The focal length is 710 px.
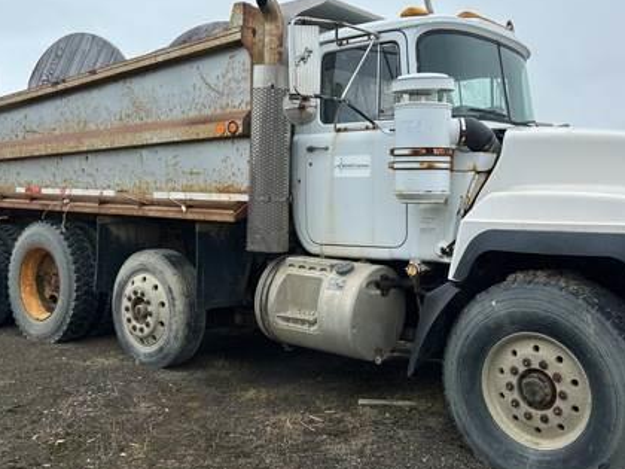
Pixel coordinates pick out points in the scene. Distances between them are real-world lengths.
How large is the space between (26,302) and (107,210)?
179 cm

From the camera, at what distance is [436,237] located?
4.31 meters

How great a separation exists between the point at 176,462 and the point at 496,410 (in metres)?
1.78

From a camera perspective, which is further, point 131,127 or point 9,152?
point 9,152

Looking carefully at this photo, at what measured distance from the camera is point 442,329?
402 cm

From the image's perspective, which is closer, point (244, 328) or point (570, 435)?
point (570, 435)

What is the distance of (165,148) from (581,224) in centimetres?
360

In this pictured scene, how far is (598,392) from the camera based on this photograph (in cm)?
325

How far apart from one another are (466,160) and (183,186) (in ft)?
8.20

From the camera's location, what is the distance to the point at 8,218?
27.4 ft

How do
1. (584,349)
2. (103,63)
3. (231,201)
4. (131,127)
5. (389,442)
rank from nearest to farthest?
(584,349)
(389,442)
(231,201)
(131,127)
(103,63)

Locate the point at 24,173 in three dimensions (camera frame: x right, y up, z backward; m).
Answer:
(-2.98, 0.64, -7.65)

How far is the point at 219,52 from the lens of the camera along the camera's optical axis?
530cm

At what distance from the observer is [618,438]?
3.19 m

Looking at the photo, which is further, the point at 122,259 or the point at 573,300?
the point at 122,259

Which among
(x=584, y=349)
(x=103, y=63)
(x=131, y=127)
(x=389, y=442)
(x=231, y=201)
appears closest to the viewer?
(x=584, y=349)

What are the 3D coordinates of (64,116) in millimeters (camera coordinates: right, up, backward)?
(-2363, 1129, -7007)

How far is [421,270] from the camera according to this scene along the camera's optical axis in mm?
4347

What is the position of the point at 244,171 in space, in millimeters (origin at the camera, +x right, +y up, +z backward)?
(-482, 450, -5149)

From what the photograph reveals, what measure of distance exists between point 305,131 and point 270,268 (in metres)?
1.02

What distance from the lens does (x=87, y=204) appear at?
657 centimetres

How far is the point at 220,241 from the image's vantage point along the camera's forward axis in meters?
5.54

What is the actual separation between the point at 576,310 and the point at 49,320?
5354 millimetres
